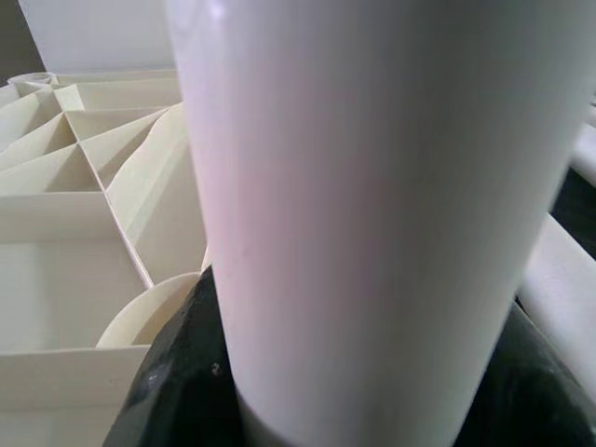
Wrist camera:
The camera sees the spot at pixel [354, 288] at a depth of 5.1 cm.
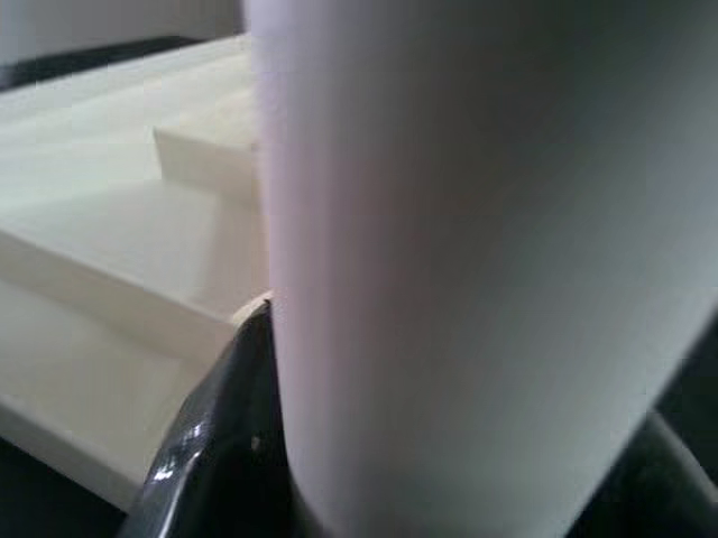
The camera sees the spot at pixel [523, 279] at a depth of 4.7 cm.
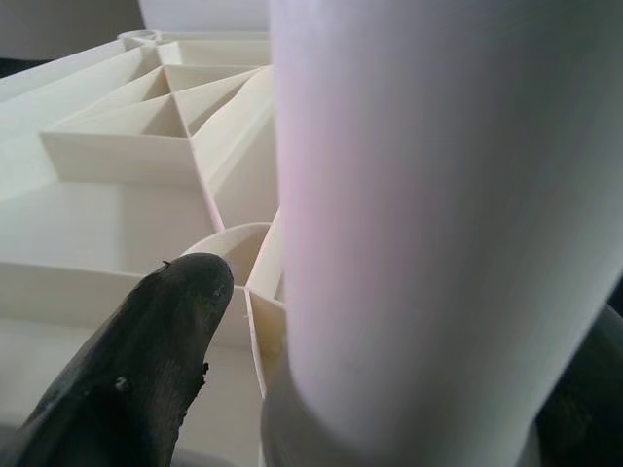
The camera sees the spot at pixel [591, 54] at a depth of 3.9 cm.
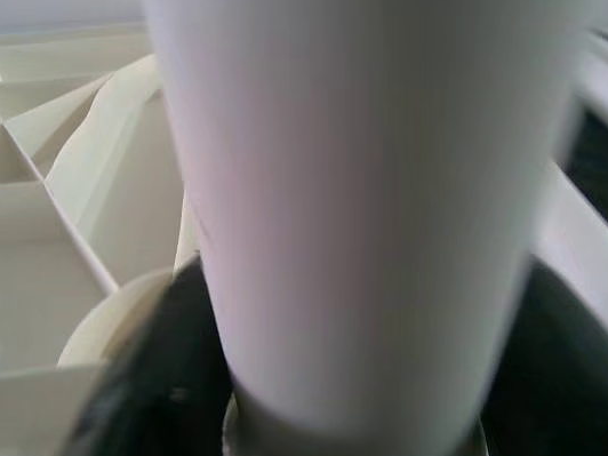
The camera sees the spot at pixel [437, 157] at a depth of 4.9 cm.
